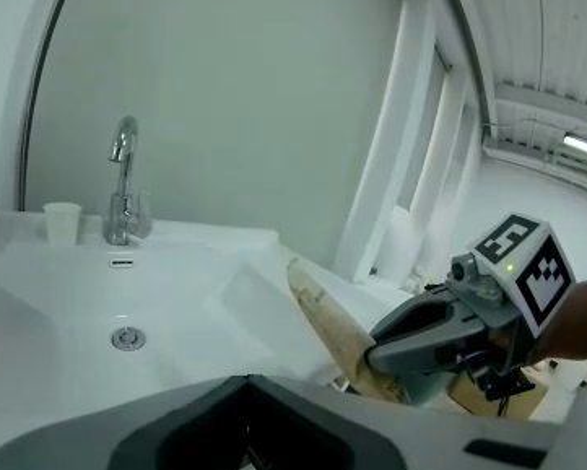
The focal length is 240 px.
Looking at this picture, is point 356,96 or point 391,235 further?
point 391,235

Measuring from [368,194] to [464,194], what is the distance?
237.0 cm

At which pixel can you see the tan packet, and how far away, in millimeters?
(326, 317), 205 millimeters

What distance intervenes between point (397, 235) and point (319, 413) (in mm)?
2464

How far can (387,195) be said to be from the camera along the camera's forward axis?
4.839 ft

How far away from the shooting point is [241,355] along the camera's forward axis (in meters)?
0.453

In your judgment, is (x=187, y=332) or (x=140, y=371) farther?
(x=187, y=332)

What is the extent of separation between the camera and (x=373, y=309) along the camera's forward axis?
1.799 ft

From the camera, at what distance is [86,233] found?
0.413m

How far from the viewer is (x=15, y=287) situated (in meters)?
0.259

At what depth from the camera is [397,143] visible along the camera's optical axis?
1411 millimetres

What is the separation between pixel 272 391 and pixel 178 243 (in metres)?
0.545

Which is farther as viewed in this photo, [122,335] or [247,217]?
[247,217]

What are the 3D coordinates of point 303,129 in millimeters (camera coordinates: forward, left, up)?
(1037, -52, 457)

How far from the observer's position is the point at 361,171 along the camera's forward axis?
149.7 centimetres

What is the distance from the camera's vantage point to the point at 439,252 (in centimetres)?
288.8

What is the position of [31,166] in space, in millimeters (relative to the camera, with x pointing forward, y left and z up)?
(394, 640, 190)

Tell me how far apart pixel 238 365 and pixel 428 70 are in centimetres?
193.1
